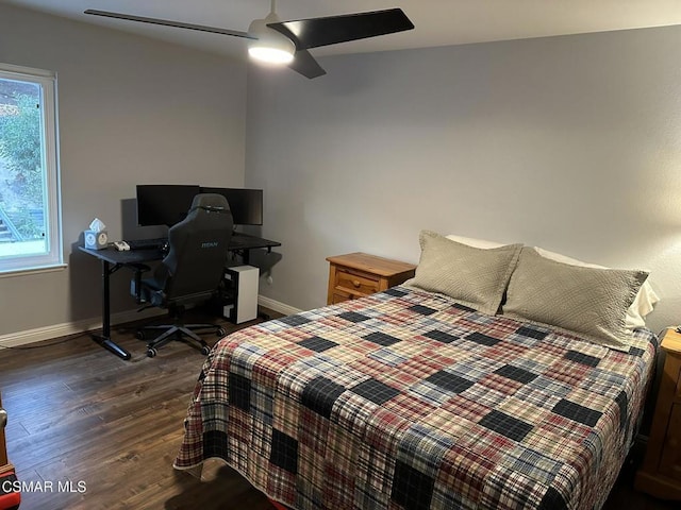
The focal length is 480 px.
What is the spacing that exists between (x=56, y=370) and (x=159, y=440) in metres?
1.13

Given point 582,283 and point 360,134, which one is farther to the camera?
point 360,134

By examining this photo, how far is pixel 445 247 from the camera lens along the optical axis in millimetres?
3041

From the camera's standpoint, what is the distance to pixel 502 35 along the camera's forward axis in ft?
9.54

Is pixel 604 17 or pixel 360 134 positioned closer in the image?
pixel 604 17

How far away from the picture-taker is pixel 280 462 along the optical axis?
1812 mm

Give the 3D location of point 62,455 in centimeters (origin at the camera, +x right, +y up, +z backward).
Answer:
(-134, -97, -230)

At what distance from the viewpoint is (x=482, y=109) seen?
3.17 metres

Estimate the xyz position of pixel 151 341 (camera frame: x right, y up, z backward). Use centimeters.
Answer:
(-140, -64, -354)

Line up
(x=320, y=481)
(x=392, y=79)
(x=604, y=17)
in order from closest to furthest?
1. (x=320, y=481)
2. (x=604, y=17)
3. (x=392, y=79)

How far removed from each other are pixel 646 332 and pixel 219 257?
8.75ft

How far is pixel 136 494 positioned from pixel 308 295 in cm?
245

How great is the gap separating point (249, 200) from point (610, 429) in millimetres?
3322

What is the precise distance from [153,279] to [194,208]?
661 mm

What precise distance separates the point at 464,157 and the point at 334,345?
6.10 ft

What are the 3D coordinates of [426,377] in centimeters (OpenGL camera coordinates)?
(33, -47, -183)

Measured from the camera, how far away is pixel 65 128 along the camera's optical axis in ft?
11.2

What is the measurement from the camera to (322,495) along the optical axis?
1678 mm

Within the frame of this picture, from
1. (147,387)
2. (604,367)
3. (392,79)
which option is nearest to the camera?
(604,367)

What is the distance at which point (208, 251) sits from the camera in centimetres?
329

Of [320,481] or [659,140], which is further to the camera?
[659,140]

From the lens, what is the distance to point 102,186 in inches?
145

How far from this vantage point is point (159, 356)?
342cm
